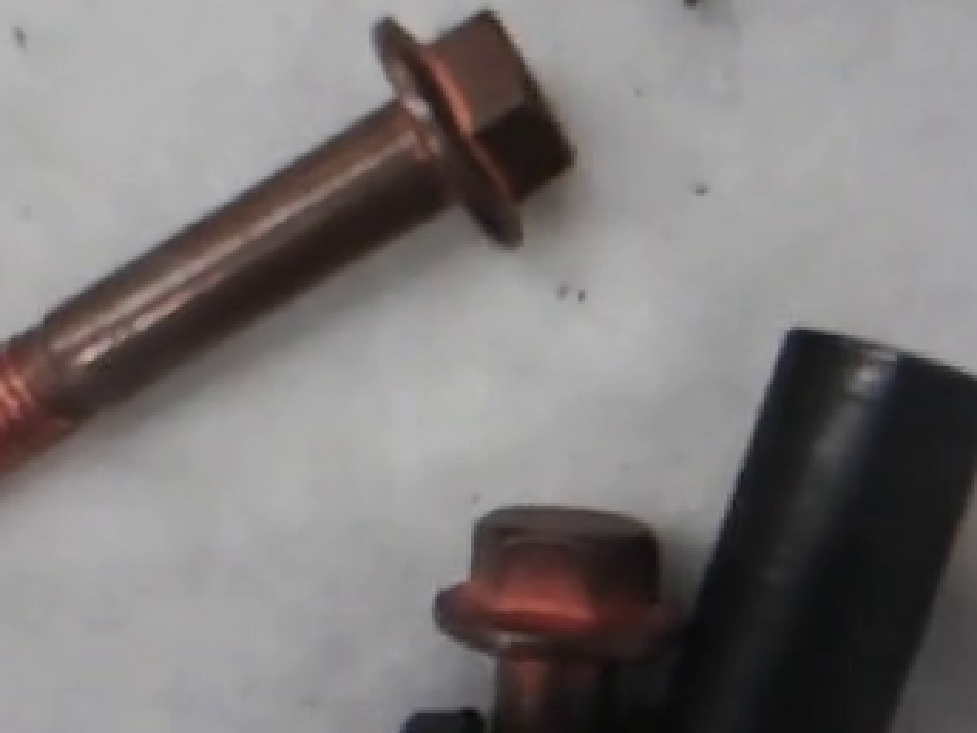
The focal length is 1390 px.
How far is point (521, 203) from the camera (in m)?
0.116
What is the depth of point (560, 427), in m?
0.117
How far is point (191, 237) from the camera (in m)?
0.109
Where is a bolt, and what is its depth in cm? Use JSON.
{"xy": [549, 606], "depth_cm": 10.2}
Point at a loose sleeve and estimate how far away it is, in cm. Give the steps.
Position in the image: (844, 561)
Endpoints: (722, 523), (936, 599)
Size in pixels = √((936 - 722)² + (599 - 523)²) = 227 px
Real size ≈ 1.7 cm
Distance from the camera = focal length · real size / size in pixels = 1390 · 1.7 / 227 = 10.4 cm
